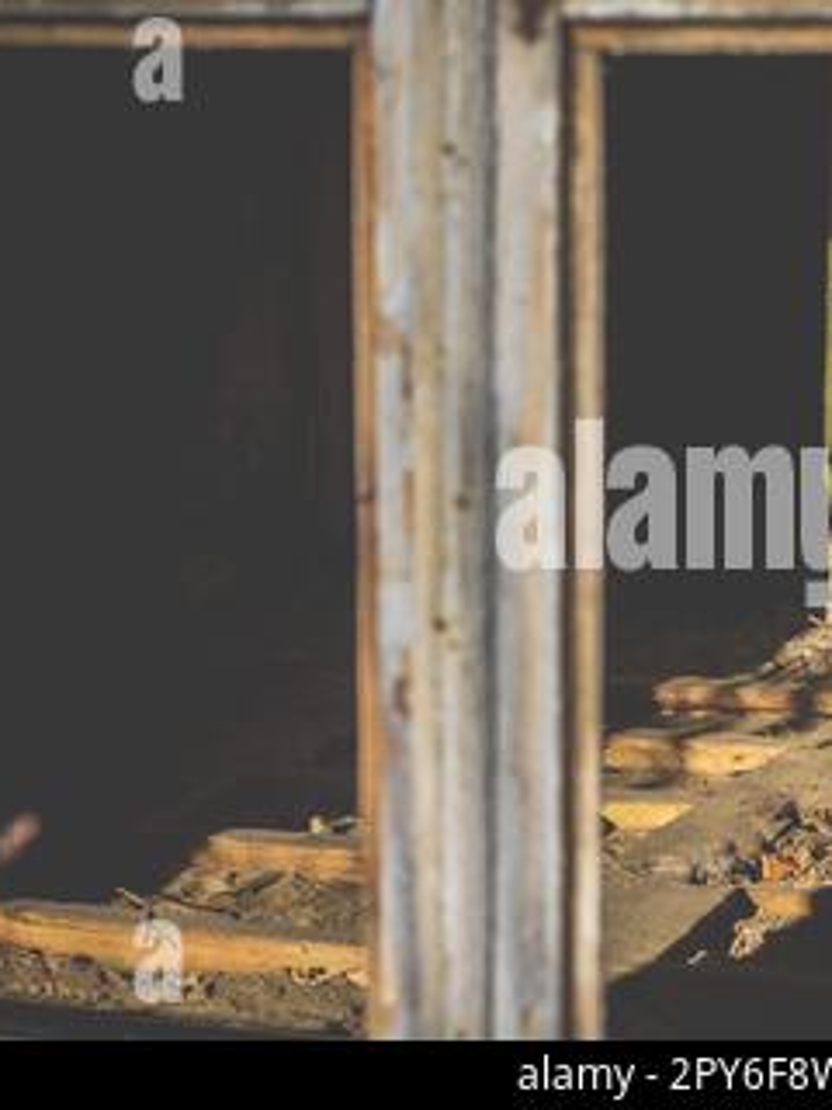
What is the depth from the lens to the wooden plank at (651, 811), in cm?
689.1
